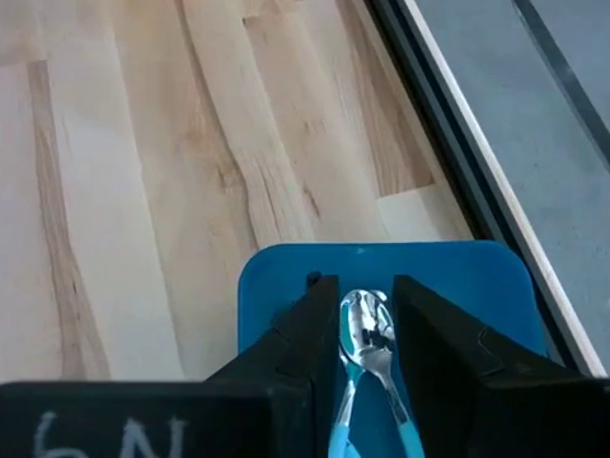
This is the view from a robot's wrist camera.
For the light blue handle at (407, 437) to come late in a sideways sweep across the picture, which side should the sweep start on, left or right?
Left.
If this photo were mirrored left to right, would the light blue handle at (407, 437) end up on the right half?
No.
